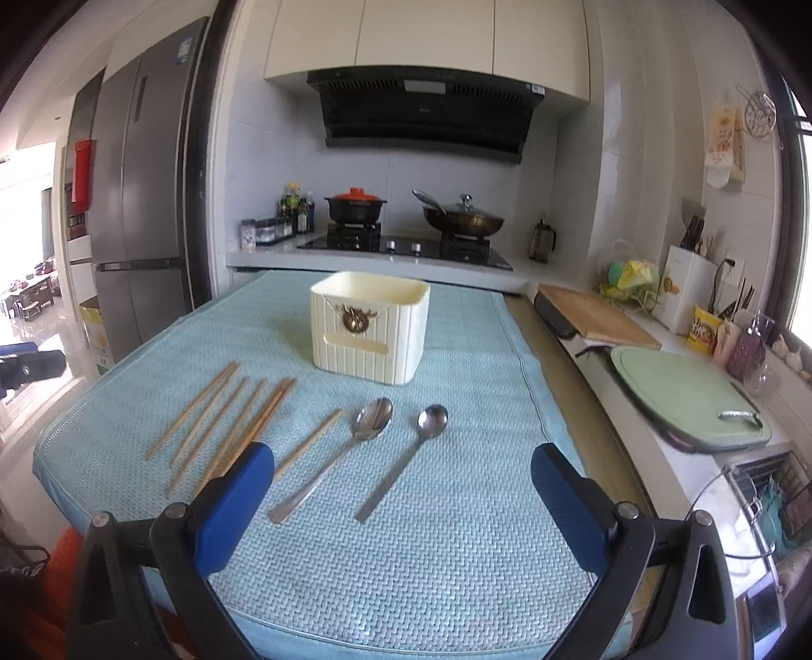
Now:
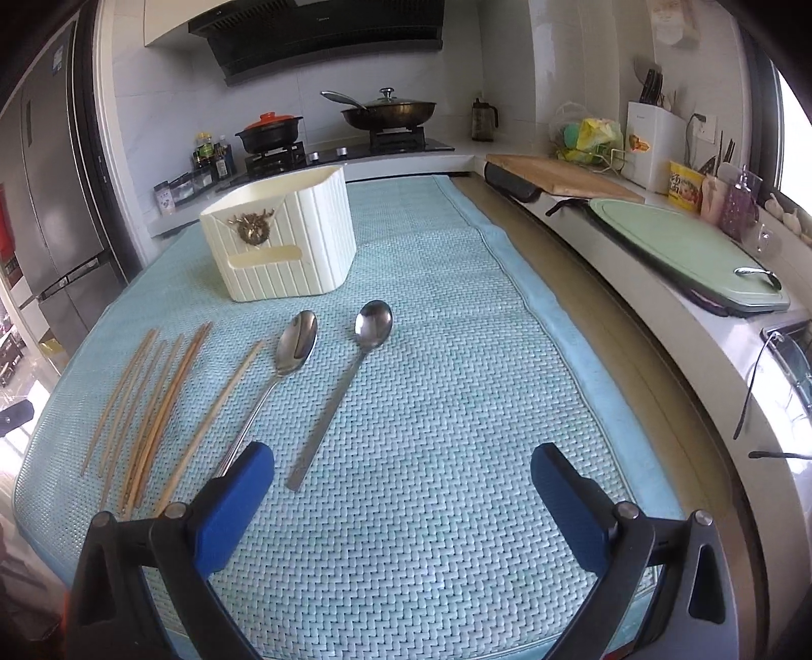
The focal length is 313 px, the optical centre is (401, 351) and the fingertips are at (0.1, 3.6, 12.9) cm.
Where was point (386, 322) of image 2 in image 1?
[443, 423]
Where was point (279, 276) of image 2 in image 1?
[364, 362]
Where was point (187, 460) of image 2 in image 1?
[272, 482]
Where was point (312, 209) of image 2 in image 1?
[407, 322]
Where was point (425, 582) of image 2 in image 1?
[442, 593]
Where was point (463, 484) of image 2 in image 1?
[477, 539]
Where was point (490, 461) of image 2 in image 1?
[497, 529]
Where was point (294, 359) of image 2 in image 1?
[370, 432]
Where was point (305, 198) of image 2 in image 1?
[404, 312]
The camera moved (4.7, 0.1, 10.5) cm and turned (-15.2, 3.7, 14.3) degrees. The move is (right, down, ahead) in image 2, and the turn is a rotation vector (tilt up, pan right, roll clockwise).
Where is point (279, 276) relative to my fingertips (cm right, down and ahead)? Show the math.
Match in image 1: (364, 362)
Lens distortion: too large to triangulate
Depth by eye ≈ 32.7 cm
Right of the camera ≈ -13.7 cm
Down from the camera ≈ -8.4 cm
From the fingertips = (right, down, depth) - fingertips = (-13.7, -8.4, 32.7) - (0.1, 3.6, 12.9) = (-13.8, -12.0, 19.8) cm
Is that point where the fingertips would close? no
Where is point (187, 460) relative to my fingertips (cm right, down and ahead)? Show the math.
Match in image 1: (272, 482)
Lens distortion: too large to triangulate
Depth by eye ≈ 18.9 cm
Right of the camera ≈ -16.5 cm
Down from the camera ≈ 8.5 cm
From the fingertips = (right, down, depth) - fingertips = (-16.5, 8.5, 18.9) - (0.1, 3.6, 12.9) = (-16.6, 4.9, 6.0) cm
Is that point where the fingertips would close? no
